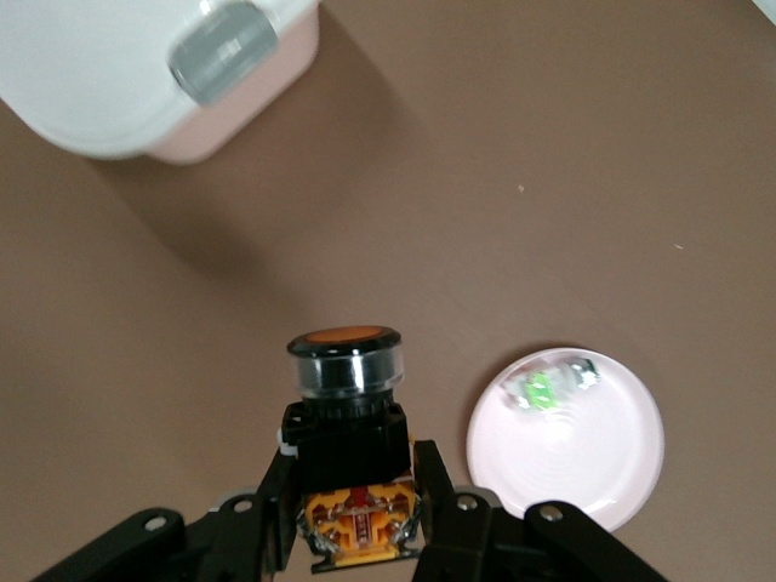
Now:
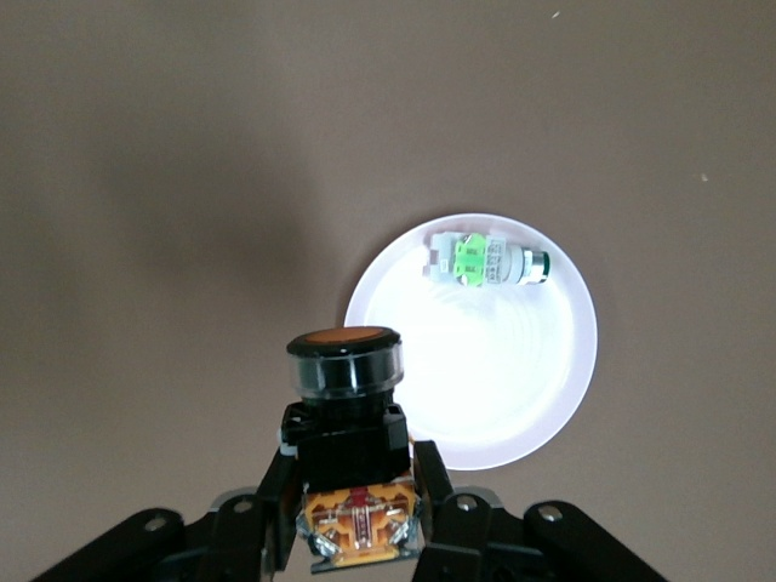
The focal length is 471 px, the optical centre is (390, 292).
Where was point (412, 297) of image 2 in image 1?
[508, 427]
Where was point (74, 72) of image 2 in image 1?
[222, 382]
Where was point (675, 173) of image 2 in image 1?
[656, 254]
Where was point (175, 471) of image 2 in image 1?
out of view
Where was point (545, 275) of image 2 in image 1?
[596, 379]
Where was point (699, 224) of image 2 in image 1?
[689, 281]
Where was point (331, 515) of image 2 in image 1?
moved
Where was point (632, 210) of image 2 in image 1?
[636, 294]
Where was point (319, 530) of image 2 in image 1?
moved
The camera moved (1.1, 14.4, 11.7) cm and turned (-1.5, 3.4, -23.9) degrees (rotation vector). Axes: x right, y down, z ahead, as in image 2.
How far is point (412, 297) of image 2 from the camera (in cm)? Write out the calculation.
Same point in image 1: (508, 427)
Lens distortion: small
Without the rotation = (508, 427) rotated by (1.5, -3.4, 23.9) degrees = (418, 443)
Shift in y = 443 - 297 = 146 px
Pixels from centre = 443 - 292 = 151 px
Depth = (focal length · move down - pixels from centre · move ahead) / shift = (471 · 14.4 - 151 · 11.7) / 146 = (6782.4 - 1766.7) / 146 = 5015.7 / 146 = 34.4 cm
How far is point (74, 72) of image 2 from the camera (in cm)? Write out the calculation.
Same point in image 1: (222, 382)
Lens distortion: small
Without the rotation = (222, 382) rotated by (1.5, -3.4, 23.9) degrees = (171, 289)
Shift in y = 289 - 72 = 217 px
Pixels from centre = 289 - 292 = -3 px
Depth = (focal length · move down - pixels from centre · move ahead) / shift = (471 · 14.4 - (-3) · 11.7) / 217 = (6782.4 - (-35.1)) / 217 = 6817.5 / 217 = 31.4 cm
